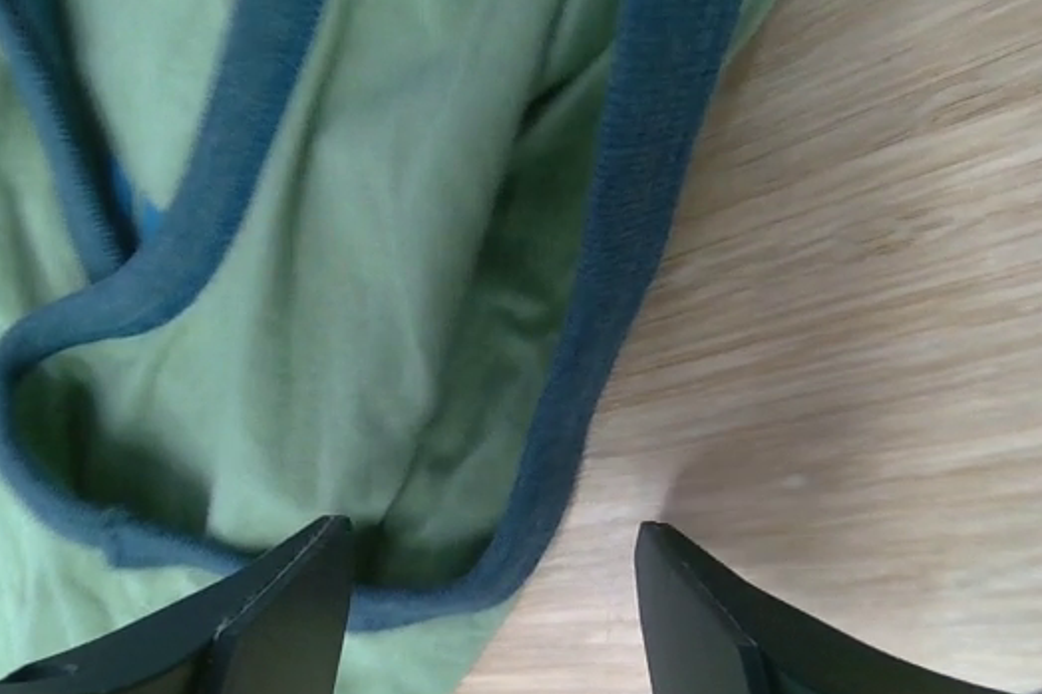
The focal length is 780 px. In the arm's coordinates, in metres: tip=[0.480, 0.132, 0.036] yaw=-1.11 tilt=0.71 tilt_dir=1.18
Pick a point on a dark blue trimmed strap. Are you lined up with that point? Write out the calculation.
Dark blue trimmed strap: at (681, 8)
Where the gripper would land, going straight down: (519, 510)
Error right in the picture ≈ 0.027 m
Error up in the picture ≈ 0.090 m
Picture right, in the arm's axes = (cos(yaw), sin(yaw)) = (cos(-1.11), sin(-1.11)) = (0.445, -0.896)
Picture up, in the arm's axes = (-sin(yaw), cos(yaw)) = (0.896, 0.445)
Move = error right × picture right + error up × picture up = 0.027 × (0.445, -0.896) + 0.090 × (0.896, 0.445) = (0.093, 0.016) m
New position = tip + move = (0.480, 0.132) + (0.093, 0.016) = (0.573, 0.148) m
Distance to move = √(0.093² + 0.016²) = 0.094 m
Lined up (within 0.02 m)? 0.094 ≥ 0.02, so no
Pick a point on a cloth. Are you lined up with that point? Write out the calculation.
Cloth: at (362, 321)
Where the gripper would land, going straight down: (519, 510)
Error right in the picture ≈ -0.037 m
Error up in the picture ≈ 0.036 m
Picture right, in the arm's axes = (cos(yaw), sin(yaw)) = (cos(-1.11), sin(-1.11)) = (0.445, -0.896)
Picture up, in the arm's axes = (-sin(yaw), cos(yaw)) = (0.896, 0.445)
Move = error right × picture right + error up × picture up = -0.037 × (0.445, -0.896) + 0.036 × (0.896, 0.445) = (0.016, 0.049) m
New position = tip + move = (0.480, 0.132) + (0.016, 0.049) = (0.496, 0.181) m
Distance to move = √(0.016² + 0.049²) = 0.052 m
Lined up (within 0.02 m)? 0.052 ≥ 0.02, so no
